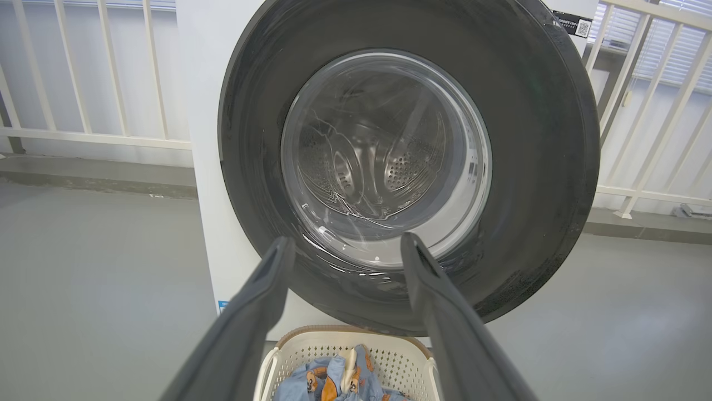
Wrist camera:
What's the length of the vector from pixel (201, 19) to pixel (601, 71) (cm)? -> 137.6 cm.
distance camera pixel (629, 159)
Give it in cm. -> 121.4 cm.
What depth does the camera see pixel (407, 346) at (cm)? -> 50.9 cm.
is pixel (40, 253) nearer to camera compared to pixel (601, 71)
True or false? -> True.
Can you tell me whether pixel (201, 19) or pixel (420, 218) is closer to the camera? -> Pixel (201, 19).
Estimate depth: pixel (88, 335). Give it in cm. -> 59.2 cm.
